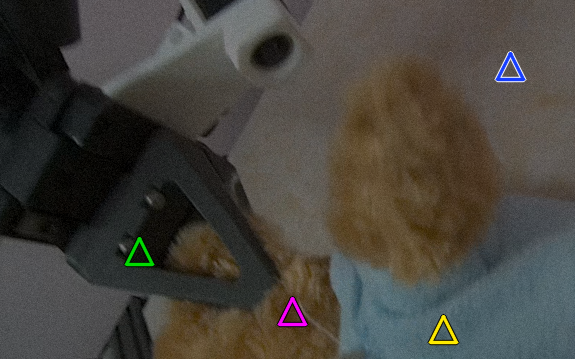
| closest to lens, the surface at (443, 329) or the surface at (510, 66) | the surface at (443, 329) |
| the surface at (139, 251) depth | 226 mm |
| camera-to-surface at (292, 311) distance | 185 mm |
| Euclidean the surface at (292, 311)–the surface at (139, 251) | 75 mm |
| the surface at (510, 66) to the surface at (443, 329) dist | 260 mm |
